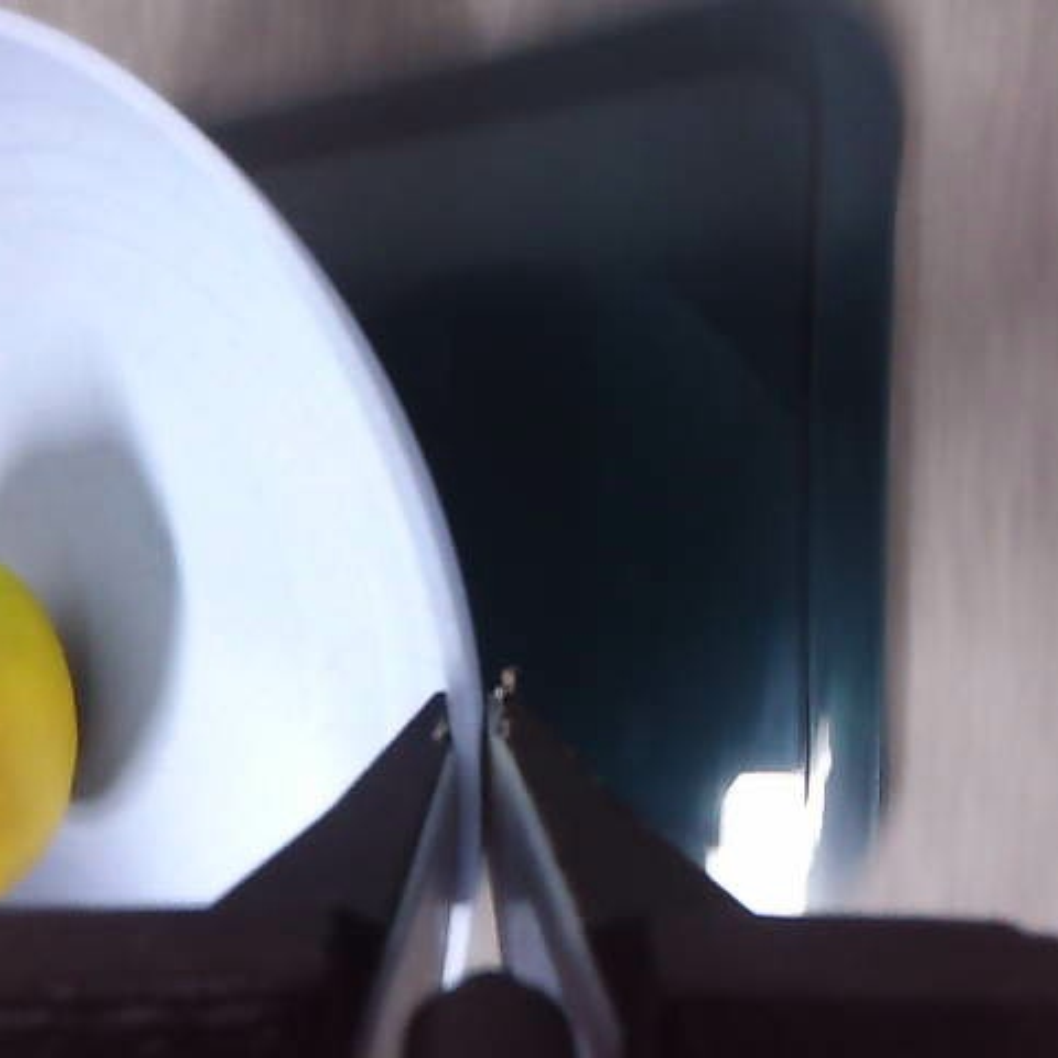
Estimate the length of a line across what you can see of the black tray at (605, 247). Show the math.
Real span ≈ 14.7 cm
Edges: (540, 50), (722, 792)
Apparent span = sqrt((722 - 540)^2 + (792 - 50)^2) = 764 px
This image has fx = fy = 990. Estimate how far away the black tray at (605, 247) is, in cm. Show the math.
Depth = focal length * real span / apparent span = 990 * 14.7 / 764 = 19.0 cm
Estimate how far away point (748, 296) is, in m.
0.179
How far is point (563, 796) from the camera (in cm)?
9.9
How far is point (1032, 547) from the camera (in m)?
0.163
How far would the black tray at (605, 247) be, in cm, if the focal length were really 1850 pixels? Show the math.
Depth = focal length * real span / apparent span = 1850 * 14.7 / 764 = 35.6 cm
